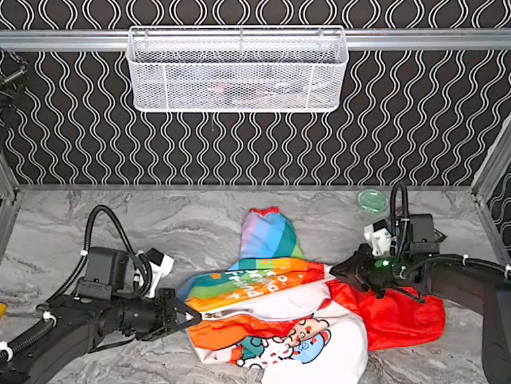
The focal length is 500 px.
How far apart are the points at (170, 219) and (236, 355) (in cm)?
39.3
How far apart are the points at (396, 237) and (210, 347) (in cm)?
37.3
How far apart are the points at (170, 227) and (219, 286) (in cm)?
25.8
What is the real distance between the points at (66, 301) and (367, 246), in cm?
54.4
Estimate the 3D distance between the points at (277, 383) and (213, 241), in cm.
36.2
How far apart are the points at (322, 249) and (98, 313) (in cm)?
59.5
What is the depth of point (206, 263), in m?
1.086
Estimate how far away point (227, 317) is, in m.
0.891
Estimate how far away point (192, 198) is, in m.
1.202
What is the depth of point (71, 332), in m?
0.610
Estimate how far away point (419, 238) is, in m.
0.831
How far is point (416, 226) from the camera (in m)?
0.843
